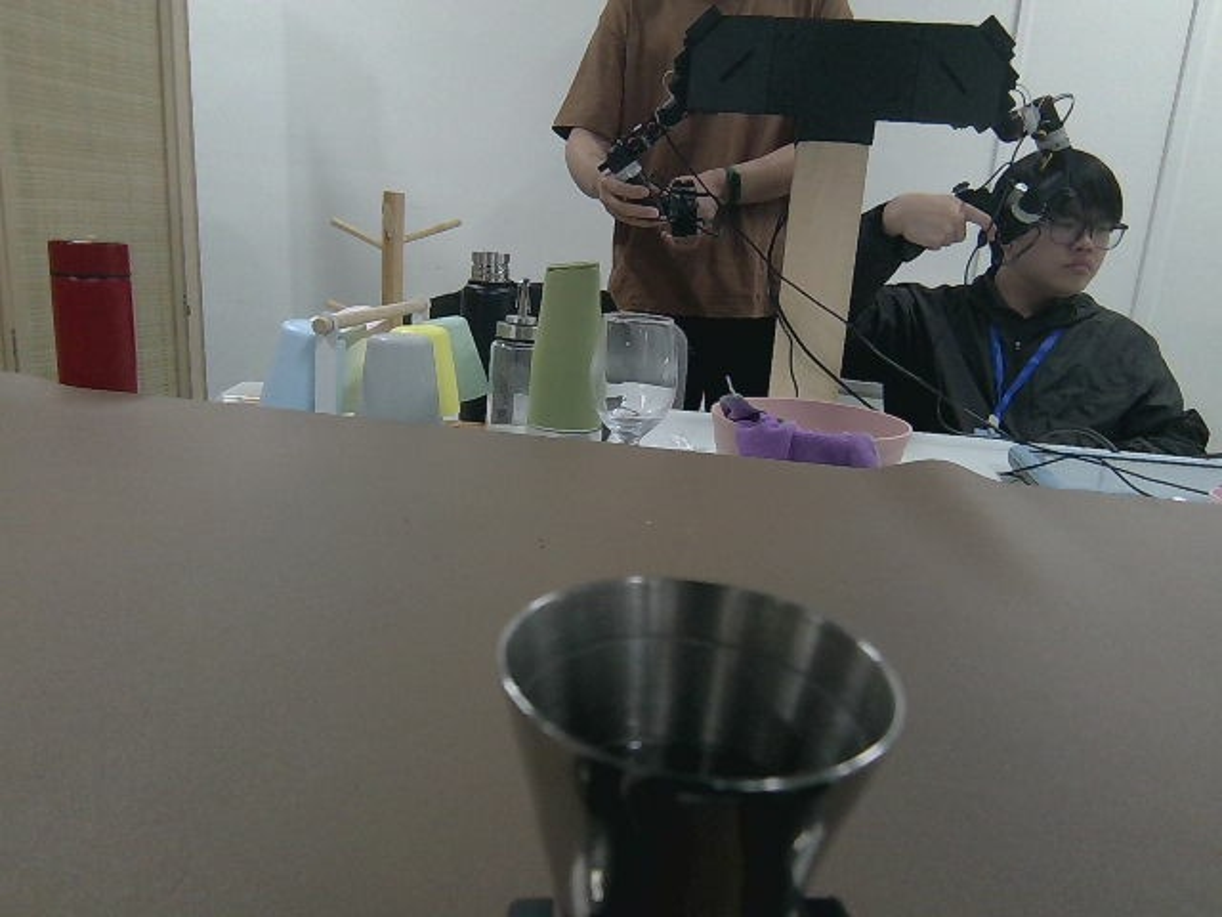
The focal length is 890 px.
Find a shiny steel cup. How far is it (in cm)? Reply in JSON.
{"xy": [701, 725], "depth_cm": 13.1}
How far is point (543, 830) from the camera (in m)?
0.111
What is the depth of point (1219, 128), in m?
2.294
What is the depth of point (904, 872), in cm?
24.5
